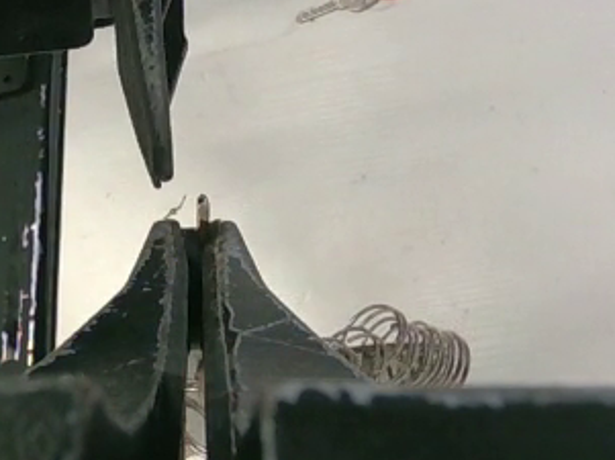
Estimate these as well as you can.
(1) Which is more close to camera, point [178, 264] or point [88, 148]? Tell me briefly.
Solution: Weighing point [178, 264] against point [88, 148] for camera distance, the nearer is point [178, 264].
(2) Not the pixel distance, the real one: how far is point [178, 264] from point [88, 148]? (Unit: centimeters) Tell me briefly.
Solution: Point [88, 148] lies at a distance from point [178, 264] of about 41.5 centimeters.
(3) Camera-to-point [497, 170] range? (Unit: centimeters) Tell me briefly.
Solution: Measured from the camera, point [497, 170] is 44.4 centimeters away.
